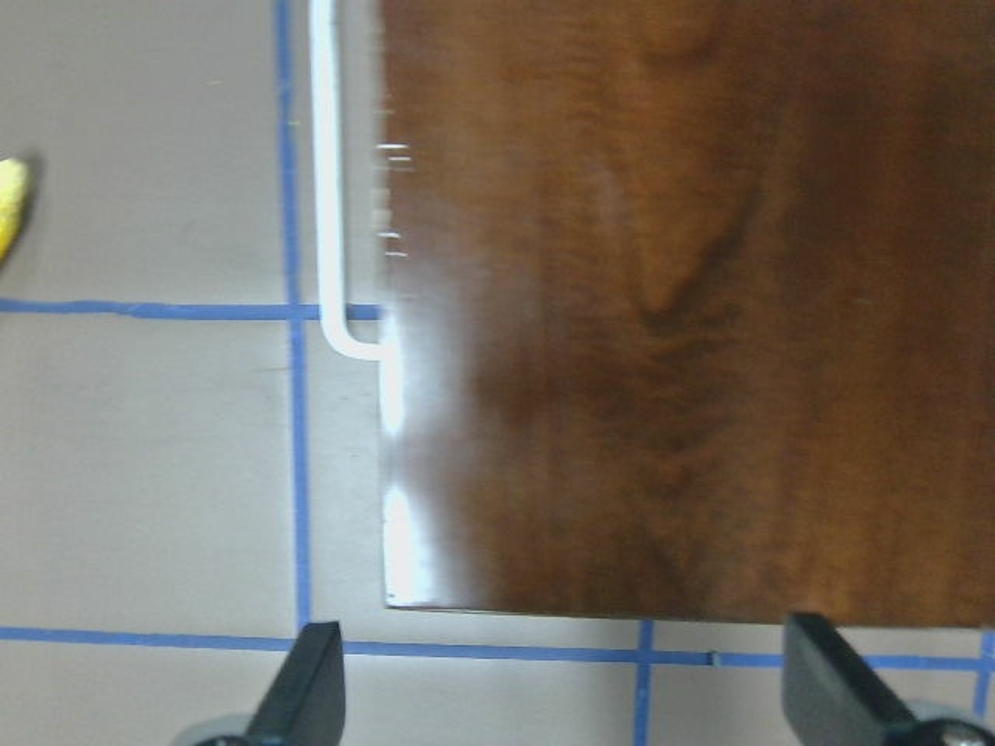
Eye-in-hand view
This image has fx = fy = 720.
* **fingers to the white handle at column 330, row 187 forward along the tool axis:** 32.3 centimeters
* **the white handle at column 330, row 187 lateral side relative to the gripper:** left
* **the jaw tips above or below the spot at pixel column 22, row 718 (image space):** above
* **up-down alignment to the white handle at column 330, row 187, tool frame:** 14.4 centimeters up
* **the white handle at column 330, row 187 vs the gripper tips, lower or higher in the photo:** higher
